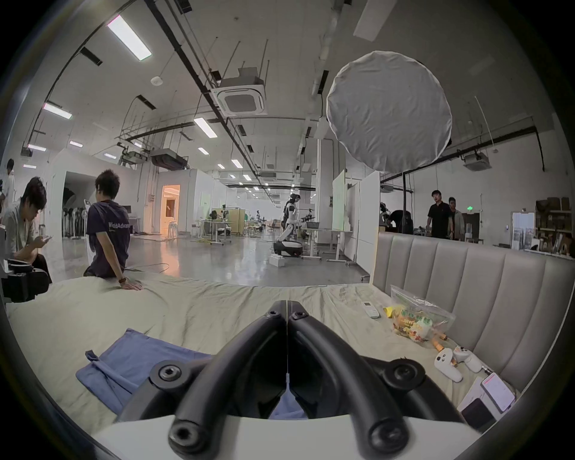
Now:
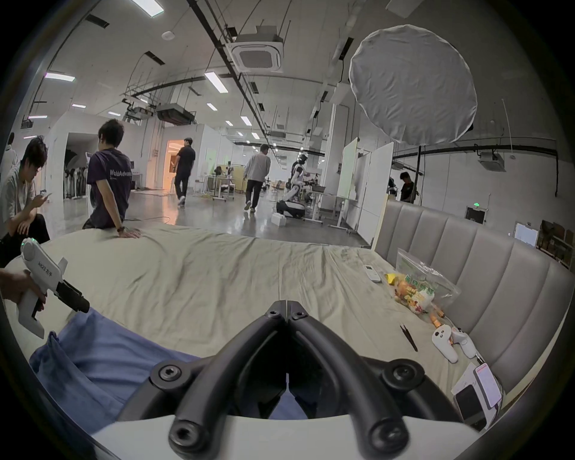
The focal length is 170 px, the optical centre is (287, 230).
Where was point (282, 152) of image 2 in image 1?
[274, 191]
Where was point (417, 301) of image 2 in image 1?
[416, 331]
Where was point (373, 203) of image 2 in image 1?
[368, 233]
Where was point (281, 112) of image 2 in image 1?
[269, 152]
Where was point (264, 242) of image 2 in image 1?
[262, 290]
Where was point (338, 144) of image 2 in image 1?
[327, 177]
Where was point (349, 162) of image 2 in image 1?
[340, 195]
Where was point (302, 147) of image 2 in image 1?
[293, 184]
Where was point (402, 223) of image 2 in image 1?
[395, 253]
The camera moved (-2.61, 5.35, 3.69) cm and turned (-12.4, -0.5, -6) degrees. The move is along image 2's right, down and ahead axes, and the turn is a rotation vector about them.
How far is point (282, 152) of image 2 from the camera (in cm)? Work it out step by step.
Same point in image 1: (274, 191)
Lens distortion: small
Corrected for the turn = (274, 191) rotated by (12.4, 0.5, 6) degrees = (281, 148)
Parallax in y = 148 - 152 = -4 px, too small to triangulate
Estimated depth ≈ 663.4 cm
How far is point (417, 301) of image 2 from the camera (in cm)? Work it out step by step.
Same point in image 1: (416, 331)
Lens distortion: too large to triangulate
Estimated depth ≈ 41.4 cm
